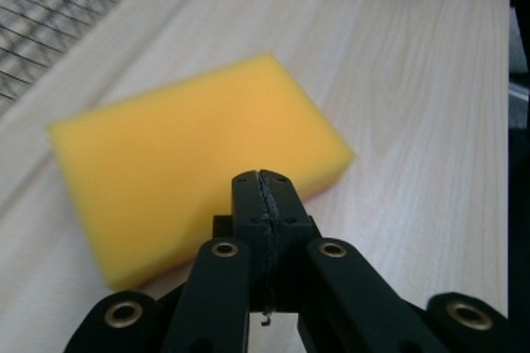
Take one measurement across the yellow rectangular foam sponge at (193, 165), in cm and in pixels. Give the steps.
Real span ≈ 11.1 cm
Endpoints: (77, 211), (322, 115)
Span in the image = sqrt((322 - 77)^2 + (211 - 115)^2) = 263 px
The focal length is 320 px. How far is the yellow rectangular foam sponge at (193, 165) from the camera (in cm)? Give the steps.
Distance from the camera = focal length * real span / span in the image = 320 * 11.1 / 263 = 13.5 cm
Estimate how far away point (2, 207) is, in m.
0.140
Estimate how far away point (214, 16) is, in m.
0.210
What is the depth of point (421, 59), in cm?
21.0
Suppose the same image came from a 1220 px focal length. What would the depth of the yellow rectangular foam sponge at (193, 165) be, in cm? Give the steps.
Distance from the camera = focal length * real span / span in the image = 1220 * 11.1 / 263 = 51.5 cm
